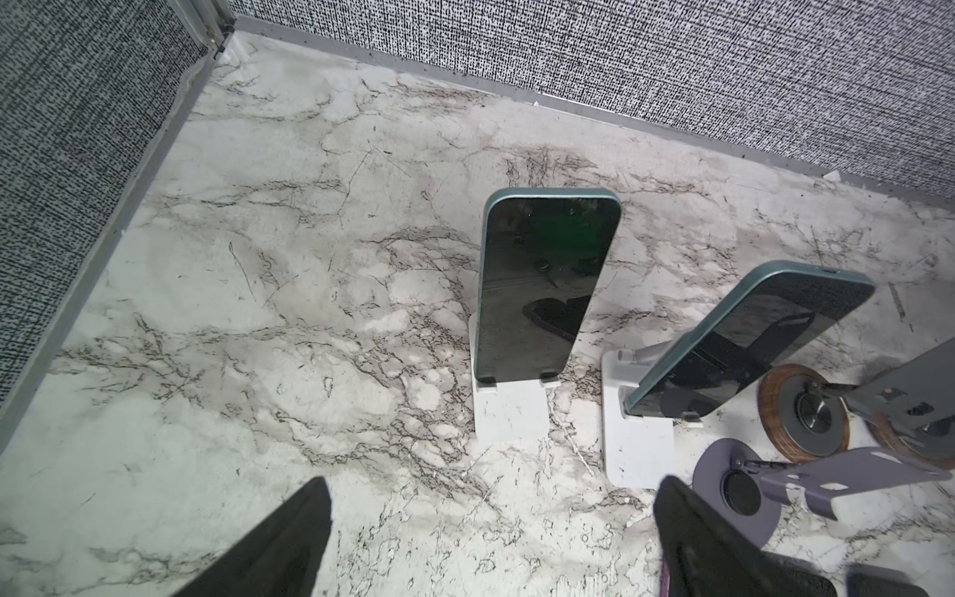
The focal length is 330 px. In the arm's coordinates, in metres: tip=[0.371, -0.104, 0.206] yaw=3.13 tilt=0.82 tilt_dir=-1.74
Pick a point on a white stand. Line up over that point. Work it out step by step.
White stand: pixel (512, 417)
Where the gripper would land: (450, 450)
Error right in the image: about 0.052 m
Error up in the image: about 0.024 m
Image right, in the arm's axes = (cos(yaw), sin(yaw)) = (cos(3.13), sin(3.13)) = (-1.000, 0.012)
Image up, in the arm's axes = (-sin(yaw), cos(yaw)) = (-0.012, -1.000)
Move = error right * image right + error up * image up = 0.052 * (-1.000, 0.012) + 0.024 * (-0.012, -1.000) = (-0.052, -0.023) m
New position = tip + move = (0.371, -0.104) + (-0.052, -0.023) = (0.319, -0.127) m
Distance to move = sqrt((-0.052)^2 + (-0.023)^2) = 0.057 m
Lined up to begin with (within 0.02 m)? 0.057 >= 0.02, so no
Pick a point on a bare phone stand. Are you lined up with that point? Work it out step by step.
Bare phone stand: pixel (741, 483)
Where the gripper would land: (450, 450)
Error right in the image: about 0.258 m
Error up in the image: about -0.029 m
Image right, in the arm's axes = (cos(yaw), sin(yaw)) = (cos(3.13), sin(3.13)) = (-1.000, 0.012)
Image up, in the arm's axes = (-sin(yaw), cos(yaw)) = (-0.012, -1.000)
Move = error right * image right + error up * image up = 0.258 * (-1.000, 0.012) + (-0.029) * (-0.012, -1.000) = (-0.258, 0.032) m
New position = tip + move = (0.371, -0.104) + (-0.258, 0.032) = (0.113, -0.072) m
Distance to move = sqrt((-0.258)^2 + 0.032^2) = 0.260 m
Lined up (within 0.02 m)? 0.260 >= 0.02, so no
